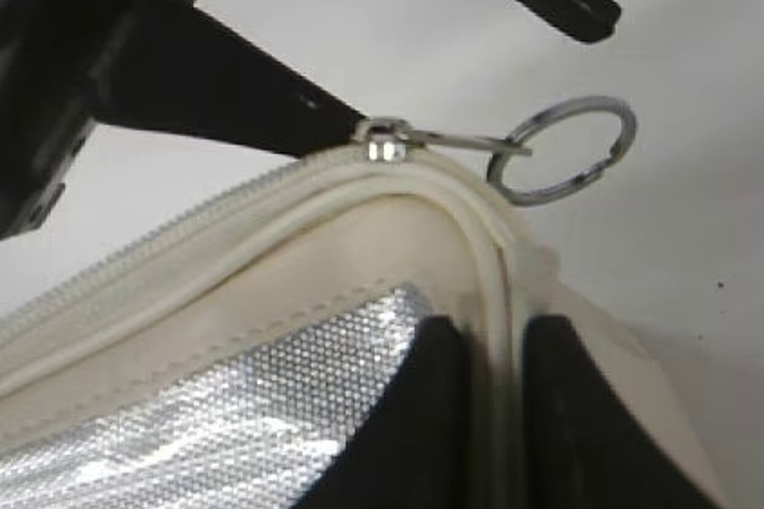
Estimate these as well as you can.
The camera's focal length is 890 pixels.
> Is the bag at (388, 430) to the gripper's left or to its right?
left
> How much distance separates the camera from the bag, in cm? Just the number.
8.8
